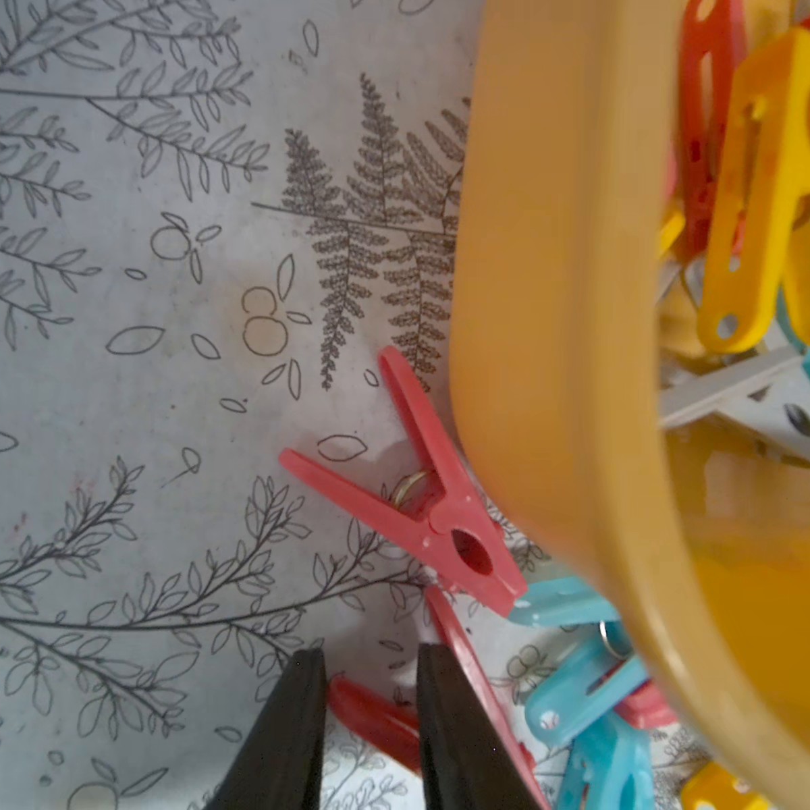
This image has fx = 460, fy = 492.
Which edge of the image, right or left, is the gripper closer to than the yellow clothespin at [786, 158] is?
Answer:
Left
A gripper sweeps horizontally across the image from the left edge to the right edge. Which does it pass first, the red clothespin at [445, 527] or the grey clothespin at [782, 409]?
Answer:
The red clothespin
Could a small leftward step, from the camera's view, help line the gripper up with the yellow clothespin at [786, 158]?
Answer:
No
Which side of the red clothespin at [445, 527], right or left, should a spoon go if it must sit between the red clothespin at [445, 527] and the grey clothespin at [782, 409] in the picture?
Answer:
Right
